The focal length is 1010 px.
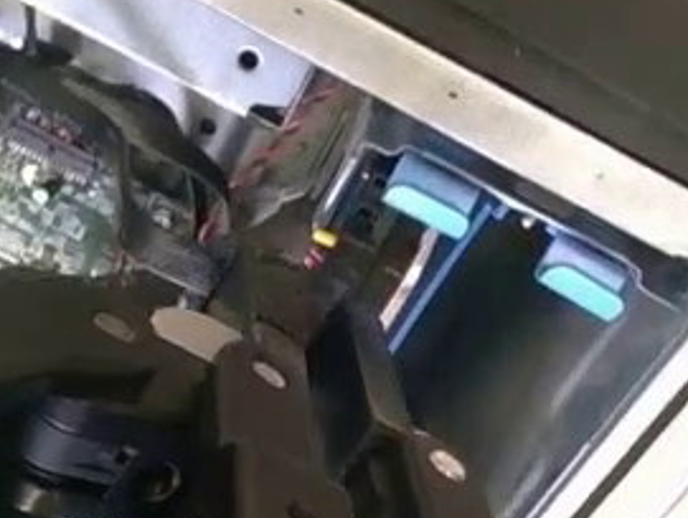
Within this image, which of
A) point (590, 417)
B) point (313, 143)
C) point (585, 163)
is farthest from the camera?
point (313, 143)

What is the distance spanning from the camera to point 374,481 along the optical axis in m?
0.119

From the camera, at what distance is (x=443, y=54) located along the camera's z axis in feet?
0.543

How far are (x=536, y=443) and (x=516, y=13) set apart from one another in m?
0.108

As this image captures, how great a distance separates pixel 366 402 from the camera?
0.130 m

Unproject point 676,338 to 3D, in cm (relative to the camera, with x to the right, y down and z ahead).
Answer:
(6.1, 1.5, 18.9)

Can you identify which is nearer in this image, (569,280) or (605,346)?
(569,280)

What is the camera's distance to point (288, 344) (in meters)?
0.132

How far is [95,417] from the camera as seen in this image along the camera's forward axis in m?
0.100

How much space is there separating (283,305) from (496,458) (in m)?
0.117

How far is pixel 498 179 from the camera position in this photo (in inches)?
7.37

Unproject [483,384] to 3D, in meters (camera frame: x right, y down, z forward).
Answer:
(0.036, 0.033, 0.266)

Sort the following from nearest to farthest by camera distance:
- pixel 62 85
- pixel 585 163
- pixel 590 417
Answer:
pixel 585 163 → pixel 590 417 → pixel 62 85

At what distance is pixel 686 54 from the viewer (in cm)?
16.2

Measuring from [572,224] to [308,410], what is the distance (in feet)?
0.292

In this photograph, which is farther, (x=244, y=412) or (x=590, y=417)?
(x=590, y=417)

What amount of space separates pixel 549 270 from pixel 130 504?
4.07 inches

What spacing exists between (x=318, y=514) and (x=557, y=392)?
0.155 meters

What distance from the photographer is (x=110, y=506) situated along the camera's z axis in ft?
0.342

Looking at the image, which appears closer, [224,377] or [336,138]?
[224,377]

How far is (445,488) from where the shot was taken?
116mm

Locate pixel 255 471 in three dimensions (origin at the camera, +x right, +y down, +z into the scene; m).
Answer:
(-0.008, 0.020, 0.092)

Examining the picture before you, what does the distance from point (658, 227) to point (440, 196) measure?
38 mm
